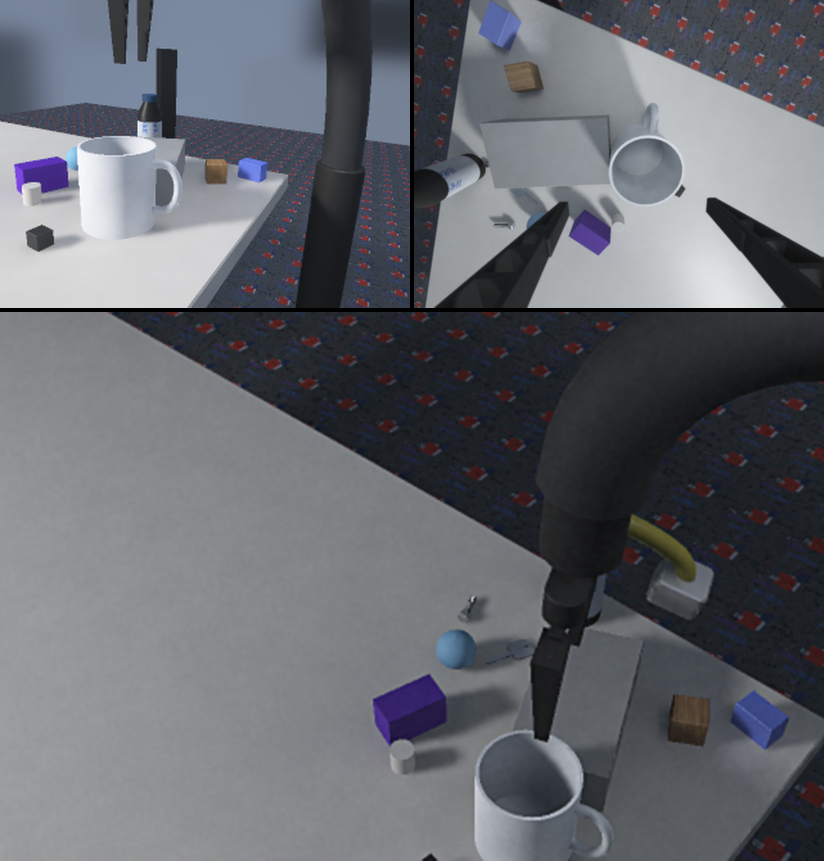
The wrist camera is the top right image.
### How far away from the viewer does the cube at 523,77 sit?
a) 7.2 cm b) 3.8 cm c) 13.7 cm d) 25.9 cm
d

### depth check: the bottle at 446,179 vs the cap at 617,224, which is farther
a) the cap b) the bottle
a

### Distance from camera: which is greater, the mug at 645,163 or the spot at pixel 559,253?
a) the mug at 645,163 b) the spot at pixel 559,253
b

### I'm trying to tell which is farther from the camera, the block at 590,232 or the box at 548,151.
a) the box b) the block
b

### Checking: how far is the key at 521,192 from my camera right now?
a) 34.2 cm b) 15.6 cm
a

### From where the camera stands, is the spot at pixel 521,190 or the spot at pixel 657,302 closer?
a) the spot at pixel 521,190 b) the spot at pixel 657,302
a

